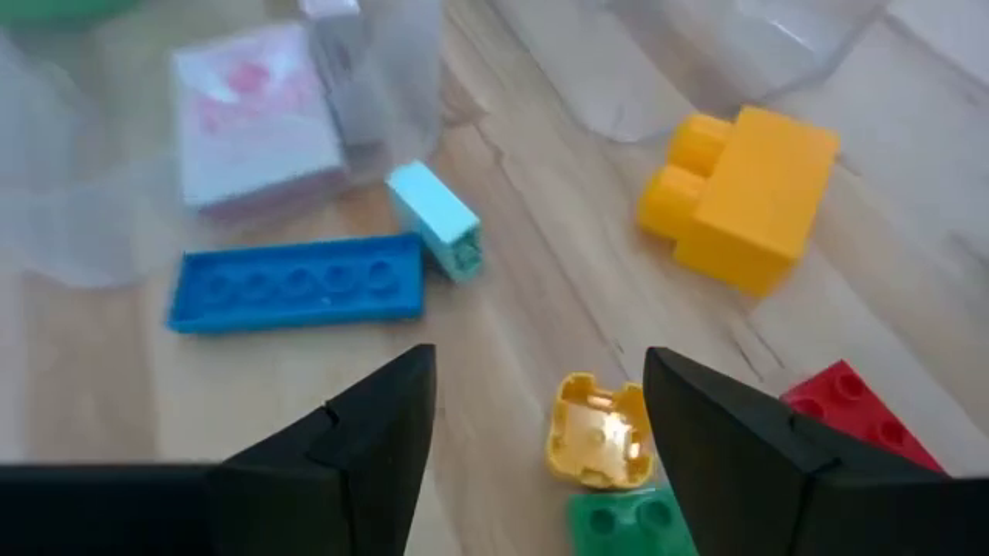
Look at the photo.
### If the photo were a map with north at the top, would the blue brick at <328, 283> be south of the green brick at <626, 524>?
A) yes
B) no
B

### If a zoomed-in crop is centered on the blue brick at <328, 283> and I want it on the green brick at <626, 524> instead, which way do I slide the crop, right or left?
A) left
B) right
B

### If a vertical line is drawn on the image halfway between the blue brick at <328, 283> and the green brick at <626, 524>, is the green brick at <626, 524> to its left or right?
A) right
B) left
A

